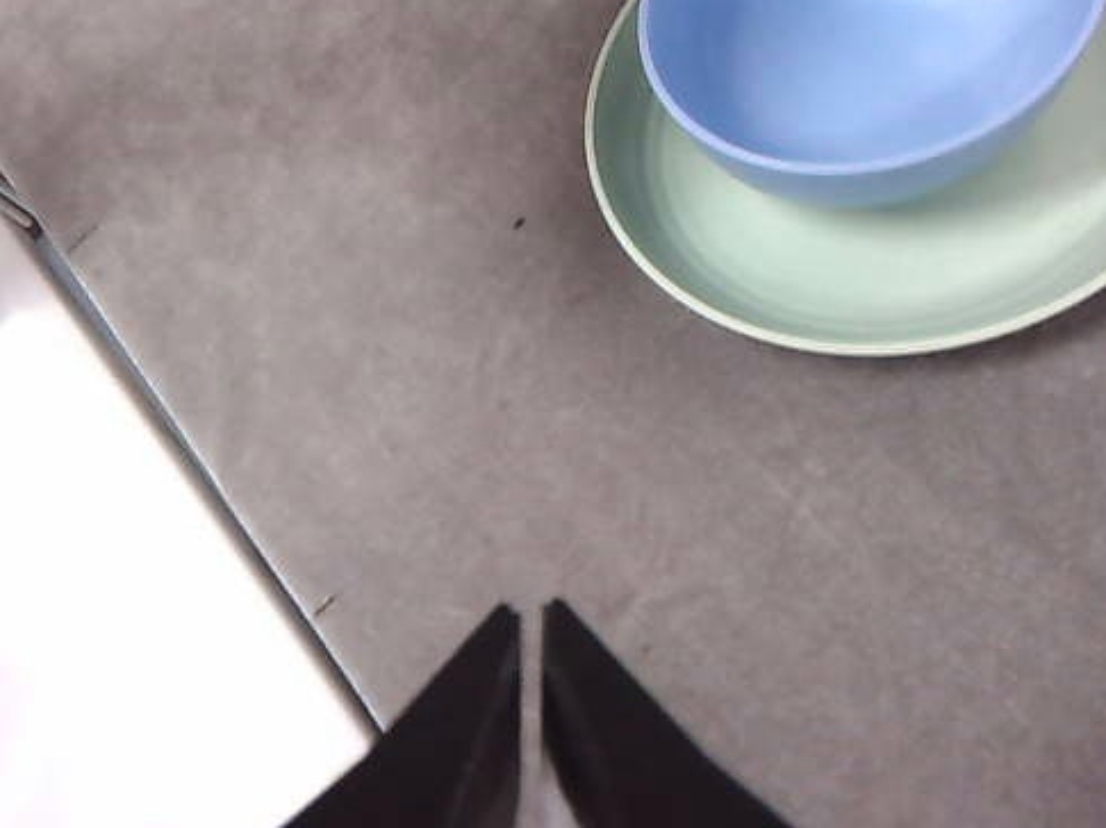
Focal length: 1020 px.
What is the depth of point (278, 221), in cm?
43.7
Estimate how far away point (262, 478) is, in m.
0.389
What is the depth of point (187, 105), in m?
0.484
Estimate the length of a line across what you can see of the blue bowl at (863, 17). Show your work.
Physical size ≈ 13.1 cm
Edge pixels: (640, 26), (1095, 26)
Size in pixels = 1095 − 640 = 455 px
